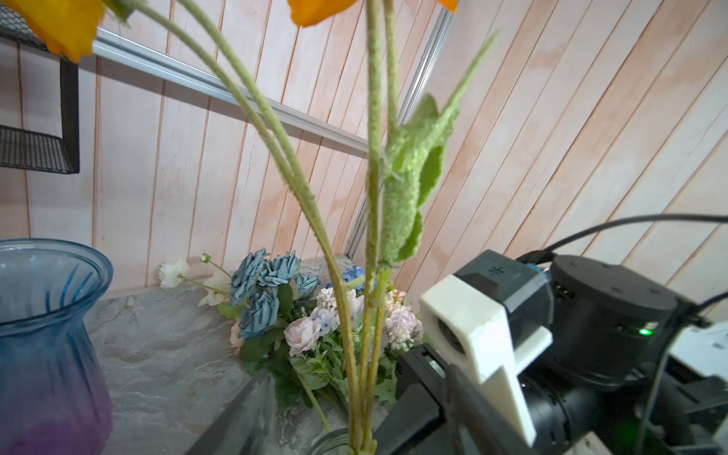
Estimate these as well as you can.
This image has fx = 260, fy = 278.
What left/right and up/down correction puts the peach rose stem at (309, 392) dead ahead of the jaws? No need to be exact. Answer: The move is 3 in left and 12 in down.
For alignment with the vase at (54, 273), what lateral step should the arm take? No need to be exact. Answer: About 10 in left, I think.
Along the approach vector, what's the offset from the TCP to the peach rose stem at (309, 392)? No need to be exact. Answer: Estimated 7 in.
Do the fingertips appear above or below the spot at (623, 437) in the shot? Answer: In the shot, the fingertips are above the spot at (623, 437).
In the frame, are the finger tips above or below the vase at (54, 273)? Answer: In the frame, the finger tips are below the vase at (54, 273).
